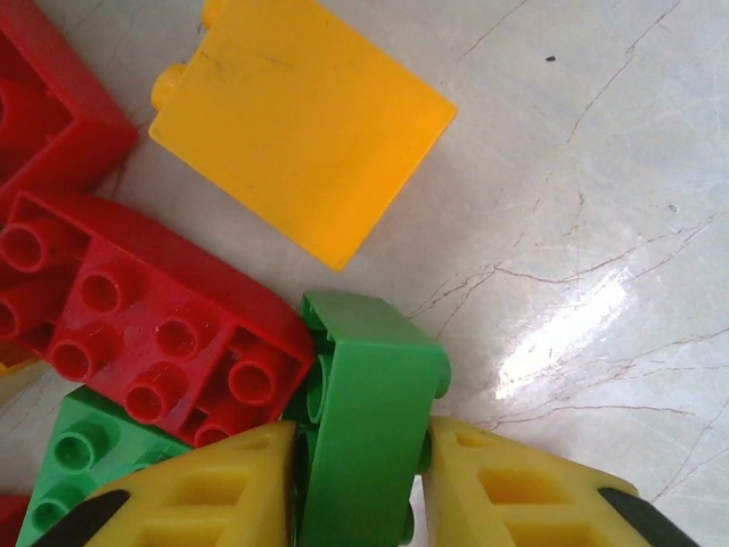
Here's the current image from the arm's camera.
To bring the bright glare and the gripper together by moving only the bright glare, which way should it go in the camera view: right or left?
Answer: Left
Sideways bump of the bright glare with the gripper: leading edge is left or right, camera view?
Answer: Right
